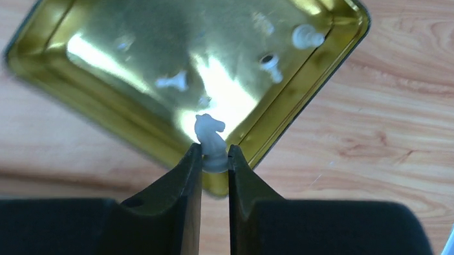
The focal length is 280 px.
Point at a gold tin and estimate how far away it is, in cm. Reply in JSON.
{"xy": [132, 21], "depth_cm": 20.8}
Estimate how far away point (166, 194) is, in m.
0.08
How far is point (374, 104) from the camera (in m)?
0.27
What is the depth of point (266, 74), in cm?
23.6
